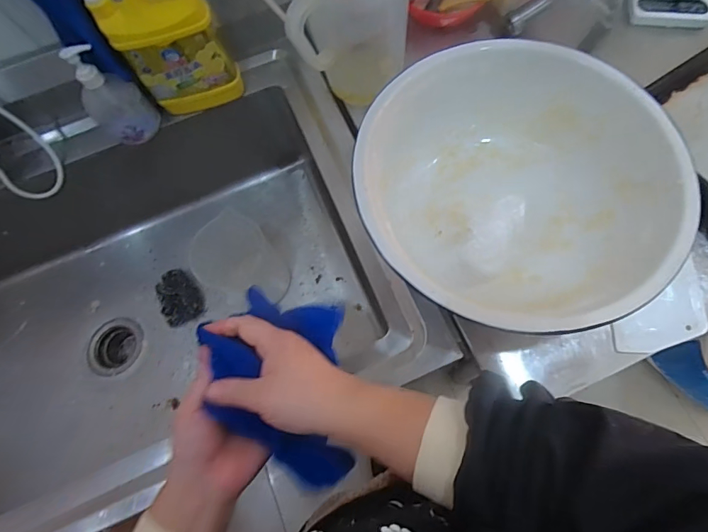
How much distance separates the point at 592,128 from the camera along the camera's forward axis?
0.545 meters

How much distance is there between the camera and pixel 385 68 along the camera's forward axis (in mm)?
691

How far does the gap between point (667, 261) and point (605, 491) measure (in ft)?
1.083

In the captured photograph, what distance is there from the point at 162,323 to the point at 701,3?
3.884ft

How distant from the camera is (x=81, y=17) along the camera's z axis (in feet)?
1.905

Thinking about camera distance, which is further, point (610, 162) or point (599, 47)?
point (599, 47)

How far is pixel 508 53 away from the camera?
545mm

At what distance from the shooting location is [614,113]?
0.518 m

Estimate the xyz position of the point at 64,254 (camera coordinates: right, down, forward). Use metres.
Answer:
(-0.656, -0.030, 0.992)

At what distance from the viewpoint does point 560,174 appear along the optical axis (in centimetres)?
59.2

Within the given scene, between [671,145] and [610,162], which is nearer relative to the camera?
[671,145]

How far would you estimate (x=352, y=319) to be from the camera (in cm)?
86.1

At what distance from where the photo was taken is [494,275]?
21.46 inches

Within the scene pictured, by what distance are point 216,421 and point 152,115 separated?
1.951 feet

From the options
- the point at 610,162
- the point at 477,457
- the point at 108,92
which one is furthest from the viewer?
the point at 108,92

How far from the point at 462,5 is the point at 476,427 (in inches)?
28.97

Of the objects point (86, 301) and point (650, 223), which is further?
point (86, 301)

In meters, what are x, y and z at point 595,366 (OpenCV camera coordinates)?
(0.327, 0.134, 0.545)

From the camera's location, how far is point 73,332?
0.933 meters

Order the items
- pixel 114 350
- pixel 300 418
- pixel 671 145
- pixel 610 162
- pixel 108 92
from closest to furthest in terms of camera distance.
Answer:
pixel 300 418 < pixel 671 145 < pixel 610 162 < pixel 108 92 < pixel 114 350

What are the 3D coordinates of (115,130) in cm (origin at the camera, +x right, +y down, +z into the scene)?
(-41.3, -23.8, 73.7)

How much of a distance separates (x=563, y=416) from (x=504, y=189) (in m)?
0.460

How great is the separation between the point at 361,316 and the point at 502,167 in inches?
16.26
